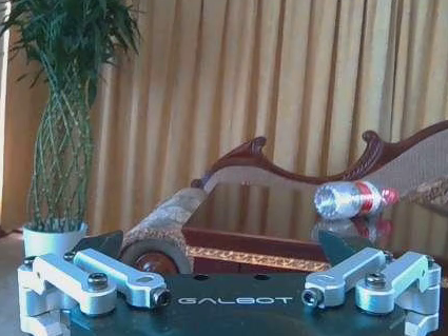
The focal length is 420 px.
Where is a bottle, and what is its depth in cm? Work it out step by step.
Position in the image: (338, 200)
Endpoints: (356, 181), (356, 215)
Apparent size = 215 - 181 = 34 px
Physical size ~ 5.9 cm
Distance from the camera = focal length * physical size / apparent size = 420 * 5.9 / 34 = 72.9 cm
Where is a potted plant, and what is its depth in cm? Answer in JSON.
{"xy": [71, 16], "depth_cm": 199.9}
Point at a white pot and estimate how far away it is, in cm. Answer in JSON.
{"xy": [38, 242], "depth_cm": 204.9}
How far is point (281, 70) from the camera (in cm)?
264.6
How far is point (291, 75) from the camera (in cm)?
263.3
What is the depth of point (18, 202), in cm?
291.5
